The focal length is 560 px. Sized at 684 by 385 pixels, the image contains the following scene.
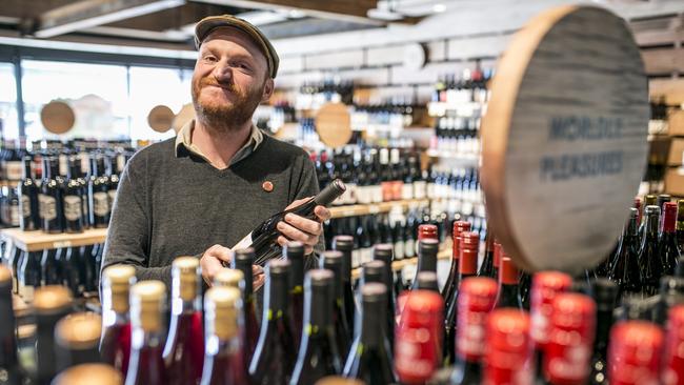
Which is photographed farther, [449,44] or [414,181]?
[449,44]

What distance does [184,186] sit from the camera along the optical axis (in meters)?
1.76

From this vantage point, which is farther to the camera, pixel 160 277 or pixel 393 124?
pixel 393 124

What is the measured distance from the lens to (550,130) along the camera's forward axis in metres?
0.67

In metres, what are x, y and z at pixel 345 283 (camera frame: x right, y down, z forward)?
(0.01, 0.17, 1.06)

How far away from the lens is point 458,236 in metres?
1.08

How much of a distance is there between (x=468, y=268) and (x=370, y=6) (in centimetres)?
429

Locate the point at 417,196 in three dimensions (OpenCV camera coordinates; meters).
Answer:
(0.55, 0.03, 4.14)

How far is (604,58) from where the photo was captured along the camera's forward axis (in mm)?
722

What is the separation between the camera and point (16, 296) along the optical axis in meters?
3.12

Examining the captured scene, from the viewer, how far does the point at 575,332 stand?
1.68 feet

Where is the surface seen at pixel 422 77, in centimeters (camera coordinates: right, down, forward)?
(92, -132, 642)

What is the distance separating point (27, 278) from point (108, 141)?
2.02 metres

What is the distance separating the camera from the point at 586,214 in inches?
29.5

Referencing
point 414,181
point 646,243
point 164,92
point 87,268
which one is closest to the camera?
point 646,243

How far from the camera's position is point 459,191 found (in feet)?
18.5

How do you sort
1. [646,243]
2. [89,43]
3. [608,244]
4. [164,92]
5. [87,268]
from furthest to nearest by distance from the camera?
[164,92], [89,43], [87,268], [646,243], [608,244]

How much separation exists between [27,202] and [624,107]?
9.77 ft

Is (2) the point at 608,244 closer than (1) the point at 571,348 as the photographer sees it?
No

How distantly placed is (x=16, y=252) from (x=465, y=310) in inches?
147

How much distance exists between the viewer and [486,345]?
0.52 m

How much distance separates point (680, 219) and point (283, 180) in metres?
1.16
